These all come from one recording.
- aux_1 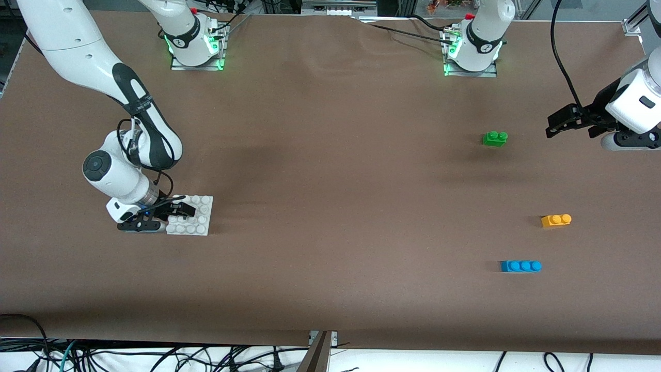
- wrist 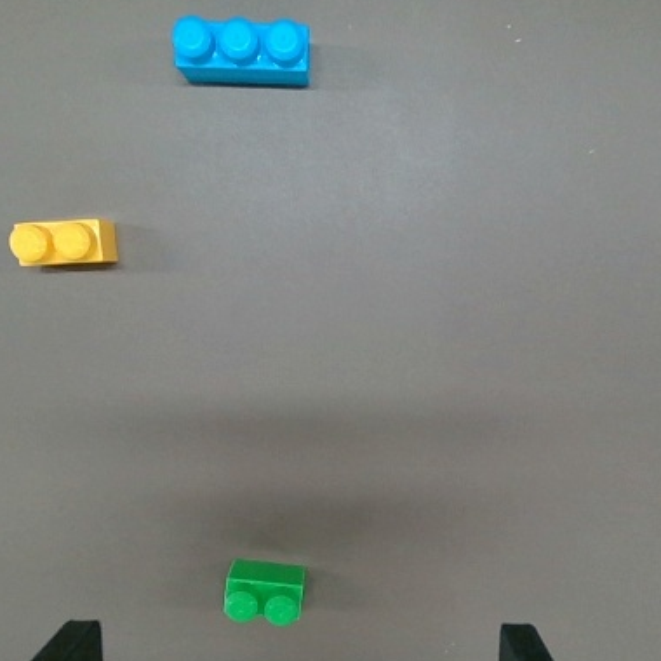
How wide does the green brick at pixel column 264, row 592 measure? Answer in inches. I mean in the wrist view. It measures about 2.6 in.
